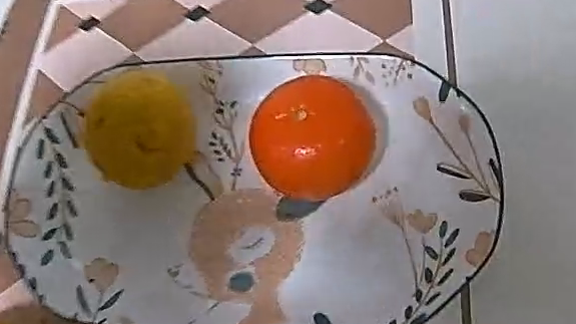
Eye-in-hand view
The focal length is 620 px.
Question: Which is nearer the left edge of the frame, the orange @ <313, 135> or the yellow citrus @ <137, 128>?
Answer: The yellow citrus.

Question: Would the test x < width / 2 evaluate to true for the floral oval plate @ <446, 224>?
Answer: No.

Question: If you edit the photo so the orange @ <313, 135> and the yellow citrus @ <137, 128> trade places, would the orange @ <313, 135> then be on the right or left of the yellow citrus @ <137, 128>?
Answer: Left.

